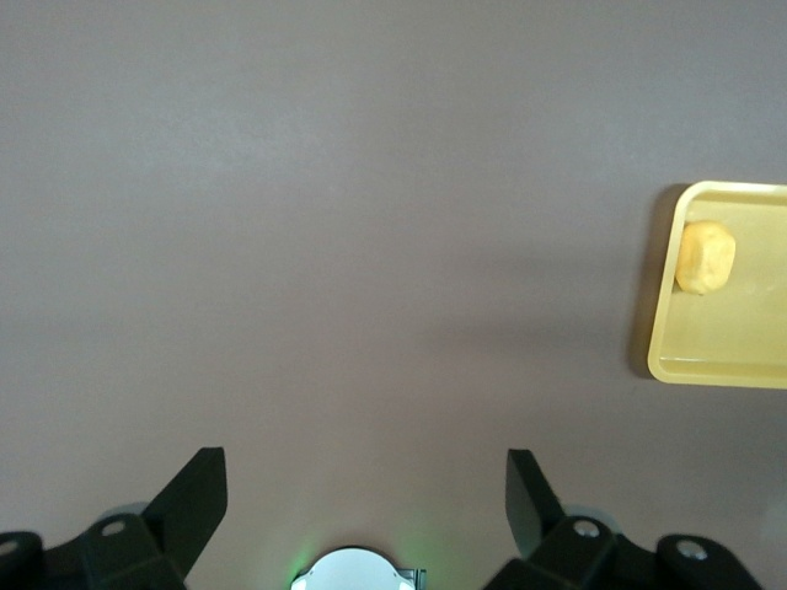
1. How far does the yellow potato at pixel [706, 255] lie from the point of view of this shot in cm?
57.0
2. Quick question, how long is the yellow potato at pixel [706, 255] in cm?
8.8
